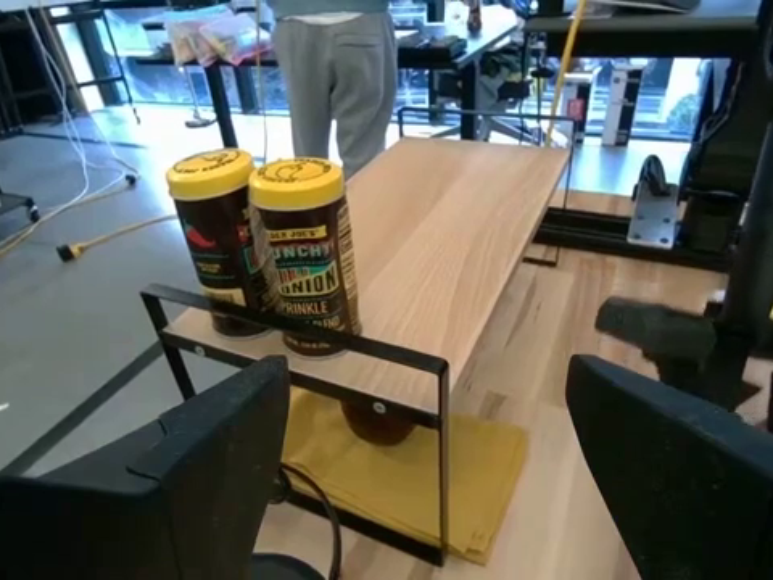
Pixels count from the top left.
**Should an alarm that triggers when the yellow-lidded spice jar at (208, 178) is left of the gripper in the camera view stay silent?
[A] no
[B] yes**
A

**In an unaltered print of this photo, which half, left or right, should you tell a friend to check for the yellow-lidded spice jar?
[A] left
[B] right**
A

